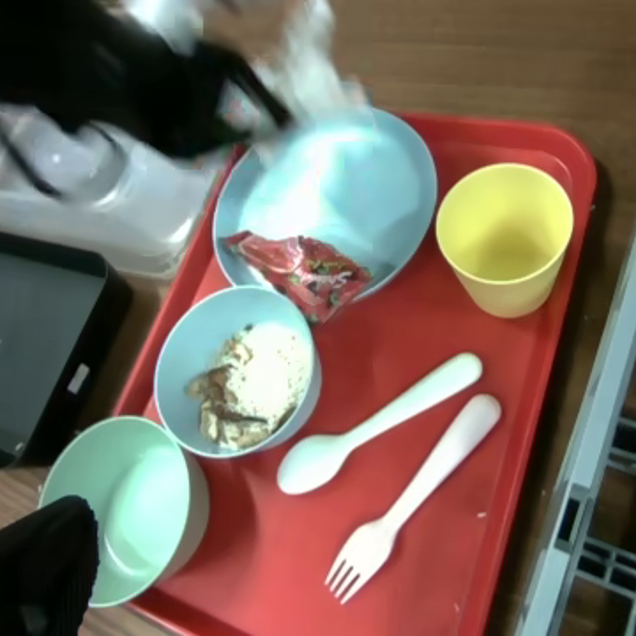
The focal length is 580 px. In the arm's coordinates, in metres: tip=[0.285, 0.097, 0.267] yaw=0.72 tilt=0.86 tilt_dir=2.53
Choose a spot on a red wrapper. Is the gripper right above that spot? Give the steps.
Red wrapper: at (311, 272)
Going straight down, the gripper lands at: (486, 548)
Offset right in the image ≈ -0.108 m
Offset up in the image ≈ 0.180 m
Image right, in the arm's axes = (cos(yaw), sin(yaw)) = (cos(0.72), sin(0.72)) = (0.752, 0.659)
Image up, in the arm's axes = (-sin(yaw), cos(yaw)) = (-0.659, 0.752)
Move = offset right × image right + offset up × image up = -0.108 × (0.752, 0.659) + 0.180 × (-0.659, 0.752) = (-0.200, 0.064) m
New position = tip + move = (0.285, 0.097) + (-0.200, 0.064) = (0.085, 0.161) m
Distance to move = √((-0.200)² + 0.064²) = 0.210 m
Lined up (within 0.02 m)? 0.210 ≥ 0.02, so no
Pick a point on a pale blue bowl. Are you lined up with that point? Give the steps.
Pale blue bowl: at (343, 188)
Going straight down, the gripper lands at: (486, 548)
Offset right in the image ≈ -0.097 m
Offset up in the image ≈ 0.271 m
Image right, in the arm's axes = (cos(yaw), sin(yaw)) = (cos(0.72), sin(0.72)) = (0.752, 0.659)
Image up, in the arm's axes = (-sin(yaw), cos(yaw)) = (-0.659, 0.752)
Move = offset right × image right + offset up × image up = -0.097 × (0.752, 0.659) + 0.271 × (-0.659, 0.752) = (-0.252, 0.140) m
New position = tip + move = (0.285, 0.097) + (-0.252, 0.140) = (0.033, 0.237) m
Distance to move = √((-0.252)² + 0.140²) = 0.288 m
Lined up (within 0.02 m)? 0.288 ≥ 0.02, so no
